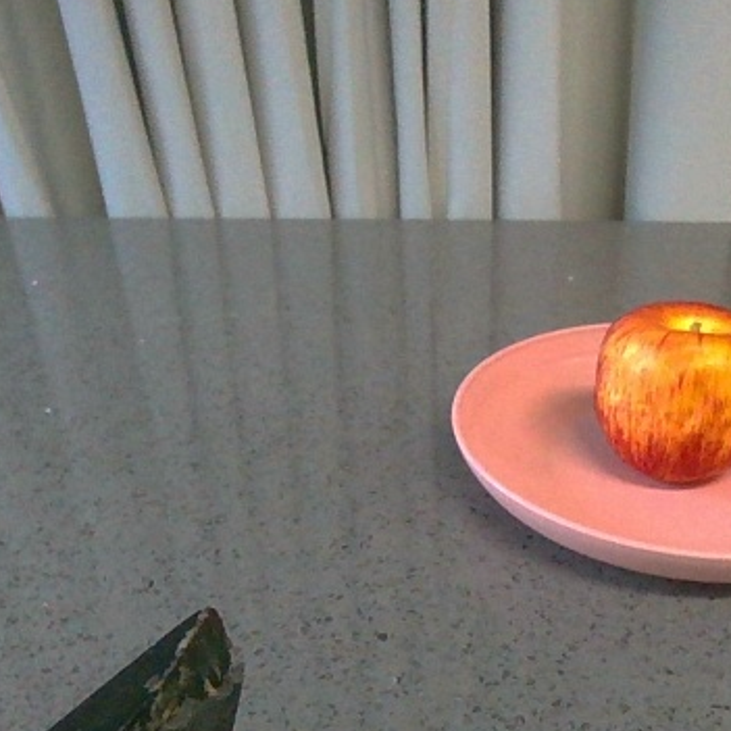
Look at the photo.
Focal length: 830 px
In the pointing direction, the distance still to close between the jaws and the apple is 7.8 in.
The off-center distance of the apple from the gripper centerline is 2.5 in right.
